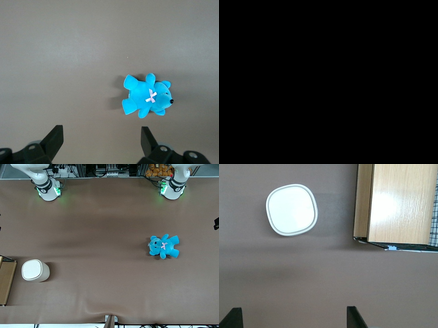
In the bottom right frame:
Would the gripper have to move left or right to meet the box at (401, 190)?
To reach the box at (401, 190), the hand has to go right.
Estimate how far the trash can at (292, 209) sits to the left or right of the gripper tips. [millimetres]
To be in line with the trash can at (292, 209), the fingertips should slide 31 mm to the left.
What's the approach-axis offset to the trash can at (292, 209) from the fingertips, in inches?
The along-axis distance from the fingertips to the trash can at (292, 209) works out to 13 in.
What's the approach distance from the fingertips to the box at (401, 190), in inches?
Counting only the direction the gripper points, the box at (401, 190) is ahead of the jaw tips by 11 in.
